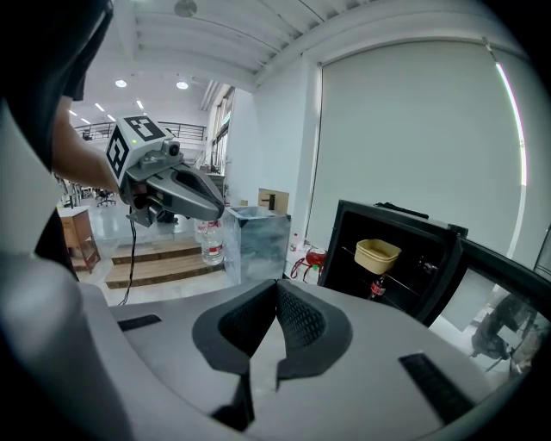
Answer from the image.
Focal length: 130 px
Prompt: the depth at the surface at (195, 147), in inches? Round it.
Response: About 219 in

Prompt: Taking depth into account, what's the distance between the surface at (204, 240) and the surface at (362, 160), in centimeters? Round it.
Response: About 180 cm

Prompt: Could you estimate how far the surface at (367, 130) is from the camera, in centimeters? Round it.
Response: About 87 cm

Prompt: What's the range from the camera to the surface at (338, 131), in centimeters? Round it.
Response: About 106 cm

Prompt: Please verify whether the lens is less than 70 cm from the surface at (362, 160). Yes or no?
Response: No

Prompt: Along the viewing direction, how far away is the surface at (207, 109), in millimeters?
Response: About 5121 mm

